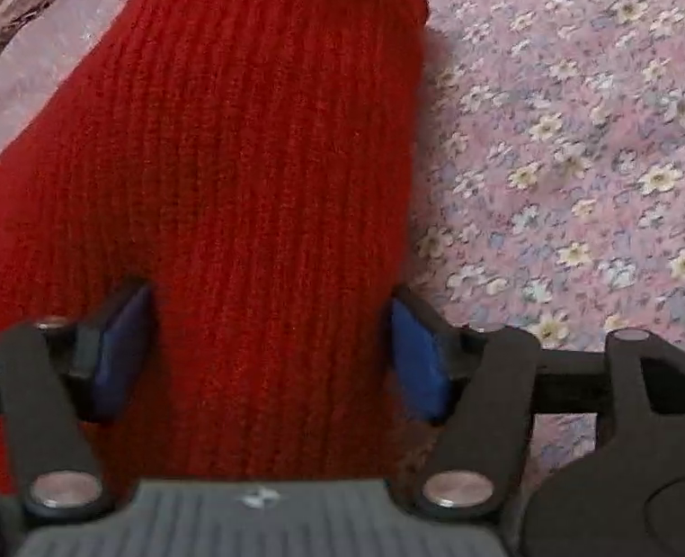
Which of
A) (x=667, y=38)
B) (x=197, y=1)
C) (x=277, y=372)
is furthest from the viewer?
(x=667, y=38)

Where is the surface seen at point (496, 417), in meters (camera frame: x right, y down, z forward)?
(0.018, 0.017, 0.078)

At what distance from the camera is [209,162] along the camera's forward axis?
13.6 cm

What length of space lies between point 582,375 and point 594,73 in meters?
0.131

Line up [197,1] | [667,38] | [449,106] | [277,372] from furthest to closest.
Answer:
[449,106]
[667,38]
[197,1]
[277,372]

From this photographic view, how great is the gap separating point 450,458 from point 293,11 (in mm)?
116

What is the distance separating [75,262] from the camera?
0.134 meters

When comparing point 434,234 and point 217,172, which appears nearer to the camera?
point 217,172

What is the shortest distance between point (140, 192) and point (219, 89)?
2.8cm

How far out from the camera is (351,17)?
15.5 centimetres

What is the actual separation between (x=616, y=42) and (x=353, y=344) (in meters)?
0.134

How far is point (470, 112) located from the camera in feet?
0.709

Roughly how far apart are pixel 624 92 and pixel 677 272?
2.44 inches

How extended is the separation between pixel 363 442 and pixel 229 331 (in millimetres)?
34

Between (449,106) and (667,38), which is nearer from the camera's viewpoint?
(667,38)

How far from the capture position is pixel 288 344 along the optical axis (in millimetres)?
127

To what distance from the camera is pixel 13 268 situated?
0.137 meters

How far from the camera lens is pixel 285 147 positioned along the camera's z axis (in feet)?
0.453

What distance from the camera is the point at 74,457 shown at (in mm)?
65

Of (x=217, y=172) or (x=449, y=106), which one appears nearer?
(x=217, y=172)

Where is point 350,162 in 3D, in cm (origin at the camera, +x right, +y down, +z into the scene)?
(0.2, -2.5, 14.2)

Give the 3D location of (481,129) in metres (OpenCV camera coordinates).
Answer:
(0.046, -0.047, 0.210)

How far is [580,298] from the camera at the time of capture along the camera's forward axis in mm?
164
